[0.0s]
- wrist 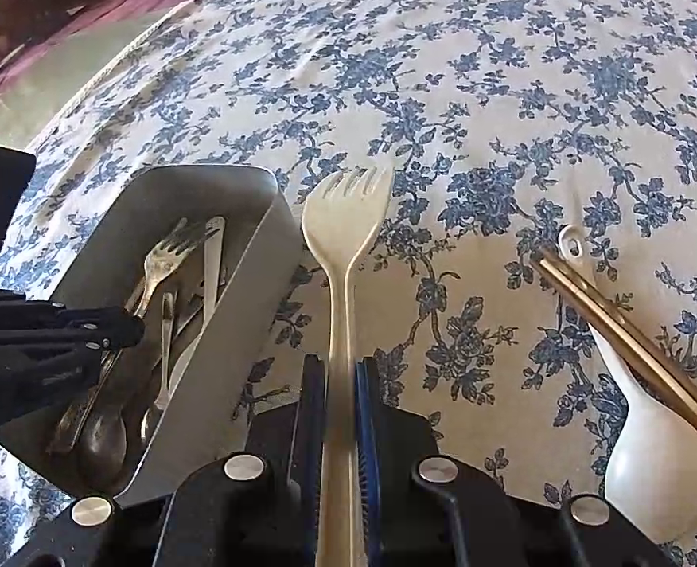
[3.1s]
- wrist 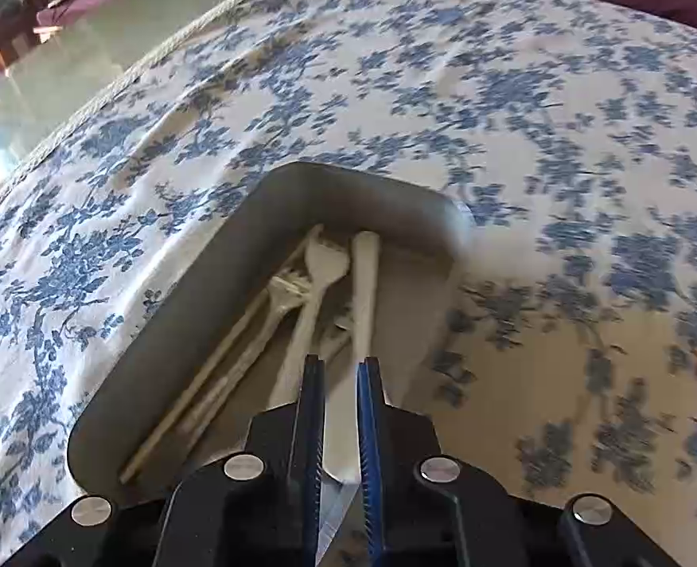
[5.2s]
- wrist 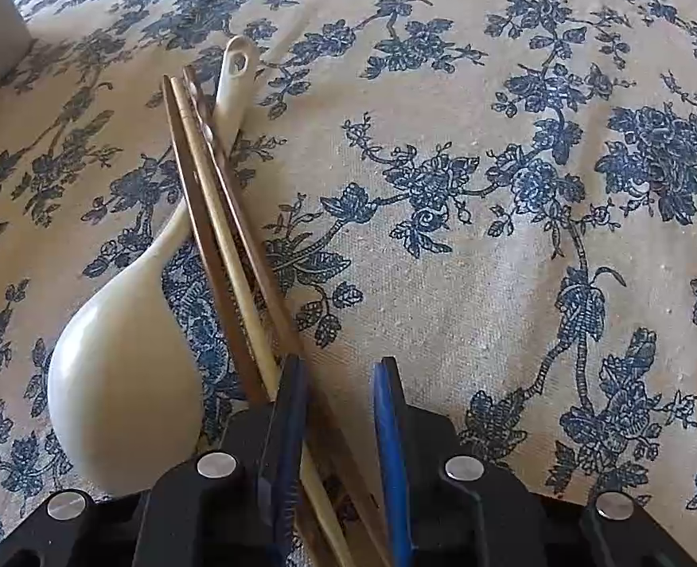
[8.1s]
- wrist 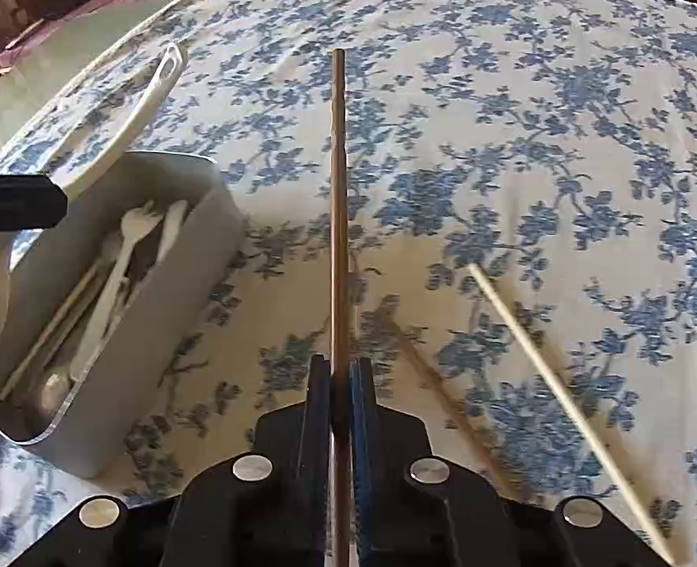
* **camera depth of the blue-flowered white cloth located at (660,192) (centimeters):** 28.2
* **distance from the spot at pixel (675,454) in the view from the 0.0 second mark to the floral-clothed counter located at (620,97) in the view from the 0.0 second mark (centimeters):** 29.5
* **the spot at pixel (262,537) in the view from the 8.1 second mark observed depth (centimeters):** 7.1
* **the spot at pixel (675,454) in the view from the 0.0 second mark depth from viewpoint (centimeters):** 16.5
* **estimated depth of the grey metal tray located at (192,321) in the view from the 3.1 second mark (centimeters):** 24.5
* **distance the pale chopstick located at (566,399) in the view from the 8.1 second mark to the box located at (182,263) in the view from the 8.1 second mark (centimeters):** 21.6
